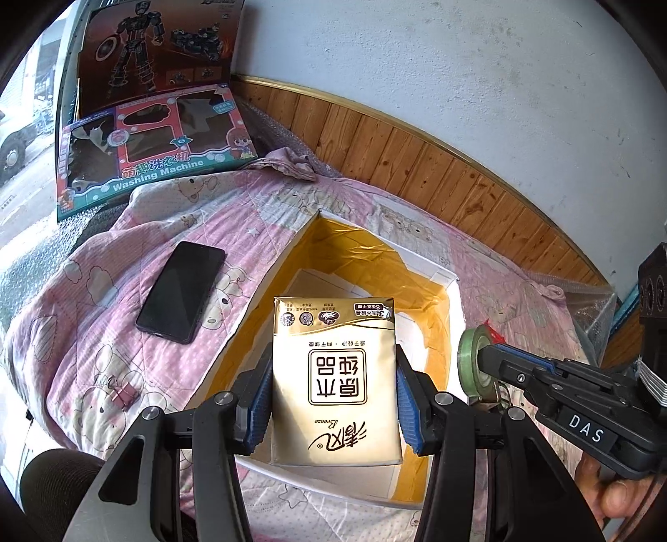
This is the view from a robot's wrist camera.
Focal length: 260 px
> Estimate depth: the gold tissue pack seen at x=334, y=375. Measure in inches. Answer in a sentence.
The camera is separated from the gold tissue pack seen at x=334, y=375 by 3.7 in.
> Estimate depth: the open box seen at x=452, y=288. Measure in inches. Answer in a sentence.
The camera is separated from the open box seen at x=452, y=288 by 13.3 in.
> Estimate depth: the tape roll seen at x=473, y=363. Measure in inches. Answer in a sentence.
The camera is separated from the tape roll seen at x=473, y=363 by 5.2 in.
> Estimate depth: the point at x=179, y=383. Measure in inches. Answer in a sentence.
The camera is separated from the point at x=179, y=383 by 9.4 in.
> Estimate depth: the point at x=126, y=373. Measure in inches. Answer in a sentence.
The camera is separated from the point at x=126, y=373 by 8.6 in.
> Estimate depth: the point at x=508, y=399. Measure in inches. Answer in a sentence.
The camera is separated from the point at x=508, y=399 by 14.4 in.
